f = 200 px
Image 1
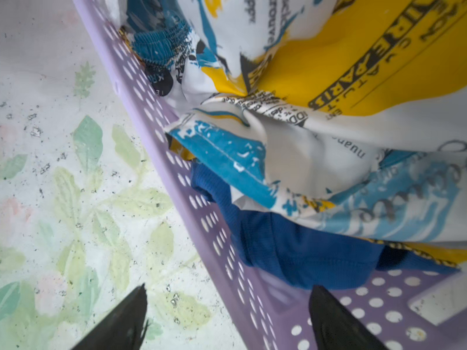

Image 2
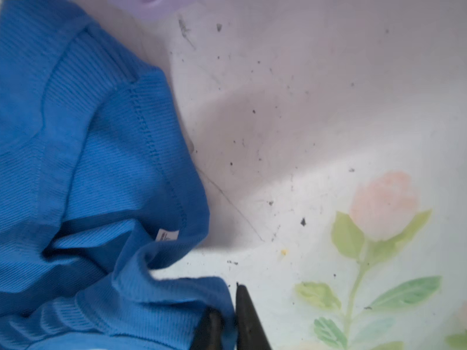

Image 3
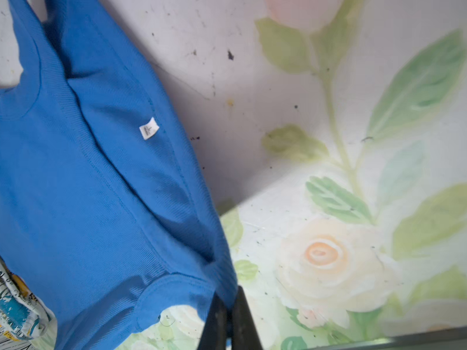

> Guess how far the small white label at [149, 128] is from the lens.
approx. 15.0 cm
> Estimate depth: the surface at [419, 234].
approx. 12.4 cm
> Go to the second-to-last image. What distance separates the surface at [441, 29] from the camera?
approx. 9.5 cm
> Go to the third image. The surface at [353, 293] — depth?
approx. 15.1 cm
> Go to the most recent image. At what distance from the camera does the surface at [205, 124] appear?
approx. 14.9 cm
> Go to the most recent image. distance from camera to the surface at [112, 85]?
approx. 15.1 cm
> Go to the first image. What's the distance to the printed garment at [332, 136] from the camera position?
approx. 11.3 cm
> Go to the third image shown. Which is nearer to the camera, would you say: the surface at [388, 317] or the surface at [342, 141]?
the surface at [342, 141]
